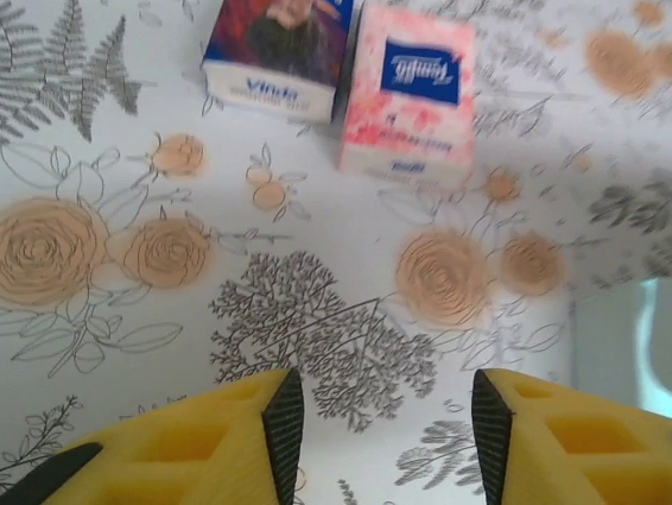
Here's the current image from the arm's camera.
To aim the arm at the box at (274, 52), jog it 0.04 meters left and 0.05 meters up.
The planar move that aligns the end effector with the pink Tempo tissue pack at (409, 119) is 0.01 meters right and 0.03 meters up.
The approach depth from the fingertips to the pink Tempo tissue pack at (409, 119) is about 0.11 meters.
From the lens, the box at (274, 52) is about 0.18 meters away.
